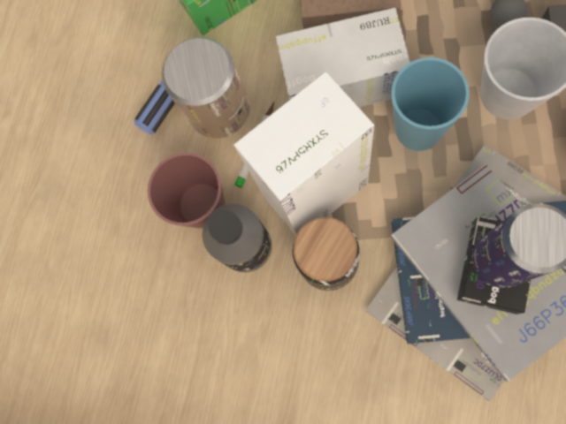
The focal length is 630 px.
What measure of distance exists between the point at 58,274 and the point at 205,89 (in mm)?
276

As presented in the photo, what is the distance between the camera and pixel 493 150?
67.9 centimetres

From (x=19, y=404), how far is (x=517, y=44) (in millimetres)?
658

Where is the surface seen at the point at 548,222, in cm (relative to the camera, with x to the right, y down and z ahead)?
(19.7, 0.8, 47.0)

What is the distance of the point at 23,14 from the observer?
789mm

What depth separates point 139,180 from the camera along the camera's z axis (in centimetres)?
72.8

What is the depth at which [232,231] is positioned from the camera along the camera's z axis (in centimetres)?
58.1

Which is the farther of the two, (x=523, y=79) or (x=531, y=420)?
(x=523, y=79)

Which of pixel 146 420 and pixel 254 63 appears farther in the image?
pixel 254 63

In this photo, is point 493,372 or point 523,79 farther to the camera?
point 523,79

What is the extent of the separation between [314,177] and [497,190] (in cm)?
22.9

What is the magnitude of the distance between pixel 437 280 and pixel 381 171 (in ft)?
0.46

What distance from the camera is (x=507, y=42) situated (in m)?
0.66

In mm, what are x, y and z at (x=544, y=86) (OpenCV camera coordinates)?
(278, -134, 674)

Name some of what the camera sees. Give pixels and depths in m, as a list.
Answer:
- ball (507,11): 0.684 m
- can (522,246): 0.468 m
- bottle (237,238): 0.586 m
- screwdriver (154,110): 0.714 m

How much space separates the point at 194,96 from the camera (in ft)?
2.04

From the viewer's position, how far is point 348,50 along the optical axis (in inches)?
25.71

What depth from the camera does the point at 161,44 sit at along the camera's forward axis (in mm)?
761
